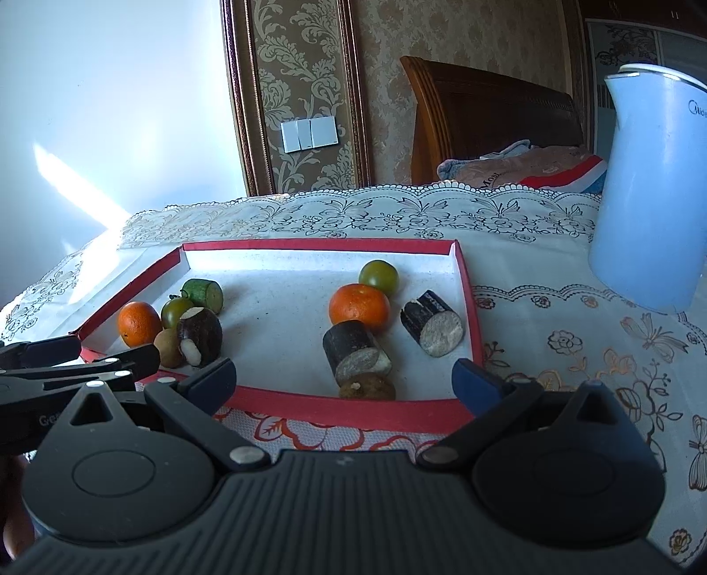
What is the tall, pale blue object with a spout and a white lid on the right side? A kettle
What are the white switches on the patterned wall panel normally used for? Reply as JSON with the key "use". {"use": "turning lights on and off"}
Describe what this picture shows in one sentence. A black gripper faces a shallow white box with a red rim holding various fruits and cut vegetable pieces on a patterned tablecloth, with household furnishings around it.
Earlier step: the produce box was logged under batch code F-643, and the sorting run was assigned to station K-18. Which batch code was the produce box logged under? F-643
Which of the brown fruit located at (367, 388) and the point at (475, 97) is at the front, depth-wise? The brown fruit located at (367, 388).
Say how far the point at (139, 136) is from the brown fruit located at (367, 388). 88.4 cm.
